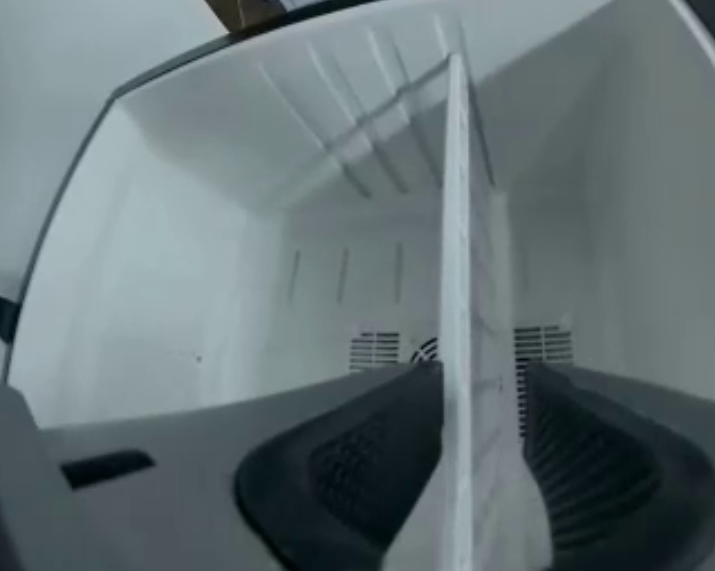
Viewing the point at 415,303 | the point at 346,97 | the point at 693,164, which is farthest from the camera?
the point at 415,303

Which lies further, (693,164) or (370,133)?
(370,133)

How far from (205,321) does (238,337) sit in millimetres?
41

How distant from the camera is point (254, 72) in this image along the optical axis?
20.7 centimetres

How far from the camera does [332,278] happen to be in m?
0.36

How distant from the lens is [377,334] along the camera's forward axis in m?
0.32

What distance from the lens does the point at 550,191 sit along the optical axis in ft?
0.85

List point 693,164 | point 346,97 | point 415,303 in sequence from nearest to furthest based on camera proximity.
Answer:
point 693,164, point 346,97, point 415,303

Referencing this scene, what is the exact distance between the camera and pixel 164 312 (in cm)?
33.8

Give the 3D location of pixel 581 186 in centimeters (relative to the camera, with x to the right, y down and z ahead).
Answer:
(19.3, -8.1, 24.2)

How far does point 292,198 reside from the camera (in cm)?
36.6

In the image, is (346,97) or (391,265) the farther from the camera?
(391,265)

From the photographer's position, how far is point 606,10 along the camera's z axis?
0.326 ft

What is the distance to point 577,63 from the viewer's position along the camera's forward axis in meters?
0.14

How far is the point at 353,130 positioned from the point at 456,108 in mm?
126

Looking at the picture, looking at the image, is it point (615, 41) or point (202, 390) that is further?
point (202, 390)

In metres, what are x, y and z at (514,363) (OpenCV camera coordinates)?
(0.122, 0.068, 0.258)

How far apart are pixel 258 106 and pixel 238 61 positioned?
0.132 feet

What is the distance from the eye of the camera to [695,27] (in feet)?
0.21

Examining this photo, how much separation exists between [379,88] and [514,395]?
25.0 cm

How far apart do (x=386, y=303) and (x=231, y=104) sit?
8.43 inches

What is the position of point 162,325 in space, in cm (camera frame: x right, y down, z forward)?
(-18.9, 4.4, 33.7)
